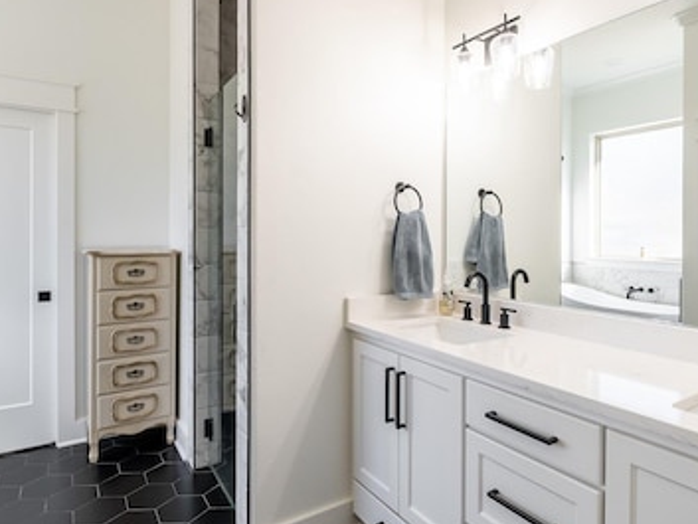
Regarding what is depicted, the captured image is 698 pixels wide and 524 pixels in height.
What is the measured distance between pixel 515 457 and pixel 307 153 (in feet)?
4.26

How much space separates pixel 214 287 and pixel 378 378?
121cm

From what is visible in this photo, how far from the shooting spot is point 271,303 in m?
1.85

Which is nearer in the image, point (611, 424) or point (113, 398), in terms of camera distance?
point (611, 424)

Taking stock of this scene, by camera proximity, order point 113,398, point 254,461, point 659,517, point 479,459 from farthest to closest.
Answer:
point 113,398 → point 254,461 → point 479,459 → point 659,517

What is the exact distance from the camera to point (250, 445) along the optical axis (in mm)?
1859

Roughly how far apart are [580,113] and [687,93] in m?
0.38

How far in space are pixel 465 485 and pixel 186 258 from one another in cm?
195

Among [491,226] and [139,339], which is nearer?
[491,226]

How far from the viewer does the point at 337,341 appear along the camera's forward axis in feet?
6.62

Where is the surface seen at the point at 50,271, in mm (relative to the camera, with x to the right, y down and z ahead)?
(-1799, 47, 2853)

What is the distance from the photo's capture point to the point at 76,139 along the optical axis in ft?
9.26

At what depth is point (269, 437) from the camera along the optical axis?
6.20 ft

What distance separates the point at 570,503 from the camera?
1.19 meters

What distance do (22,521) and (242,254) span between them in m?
1.61

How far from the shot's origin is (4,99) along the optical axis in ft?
8.58

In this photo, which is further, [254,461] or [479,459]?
[254,461]

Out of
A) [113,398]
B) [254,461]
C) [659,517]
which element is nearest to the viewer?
[659,517]

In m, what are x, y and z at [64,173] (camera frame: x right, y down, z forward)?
(-1.70, -0.54, 2.80)

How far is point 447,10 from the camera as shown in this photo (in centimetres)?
224

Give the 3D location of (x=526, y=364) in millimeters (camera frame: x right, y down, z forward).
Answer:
(534, 301, 1409)

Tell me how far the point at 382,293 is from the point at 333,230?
0.39 m

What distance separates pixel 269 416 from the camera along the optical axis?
1883mm
